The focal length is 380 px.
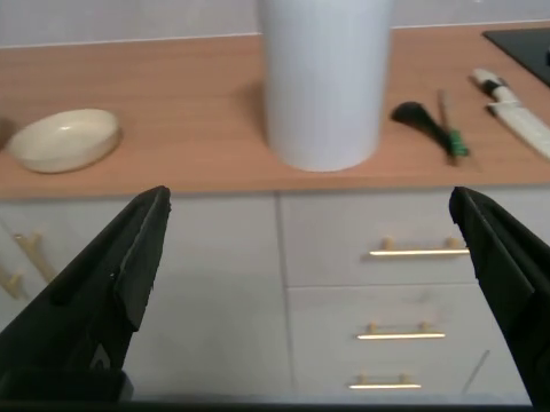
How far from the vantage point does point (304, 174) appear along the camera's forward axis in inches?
17.11

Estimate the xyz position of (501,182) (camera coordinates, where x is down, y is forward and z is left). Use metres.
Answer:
(-0.028, 0.433, -0.268)

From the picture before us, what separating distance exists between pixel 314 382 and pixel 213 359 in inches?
10.37

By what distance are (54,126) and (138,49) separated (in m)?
0.326

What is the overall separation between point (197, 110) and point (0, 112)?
325 mm

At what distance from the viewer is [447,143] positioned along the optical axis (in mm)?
462

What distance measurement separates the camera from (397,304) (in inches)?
25.60

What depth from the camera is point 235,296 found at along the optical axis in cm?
65.0

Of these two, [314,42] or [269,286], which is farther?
[269,286]

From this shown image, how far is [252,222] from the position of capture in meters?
0.505

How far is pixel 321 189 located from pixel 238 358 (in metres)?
0.579

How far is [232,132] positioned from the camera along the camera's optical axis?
0.517 m

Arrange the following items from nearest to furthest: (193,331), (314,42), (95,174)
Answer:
(314,42) → (95,174) → (193,331)

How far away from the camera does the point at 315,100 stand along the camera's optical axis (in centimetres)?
37.4

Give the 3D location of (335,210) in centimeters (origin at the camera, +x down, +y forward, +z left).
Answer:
(0.5, 48.3, -7.8)

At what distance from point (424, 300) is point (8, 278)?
27.33 inches

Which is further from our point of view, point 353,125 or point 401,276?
point 401,276

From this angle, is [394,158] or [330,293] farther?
[330,293]

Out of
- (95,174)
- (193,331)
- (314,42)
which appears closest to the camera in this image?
(314,42)

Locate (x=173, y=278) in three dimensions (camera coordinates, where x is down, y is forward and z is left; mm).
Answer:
(118, 613, 165)

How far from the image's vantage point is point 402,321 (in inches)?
27.04

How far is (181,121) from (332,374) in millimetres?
684

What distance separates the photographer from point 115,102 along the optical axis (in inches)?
23.84
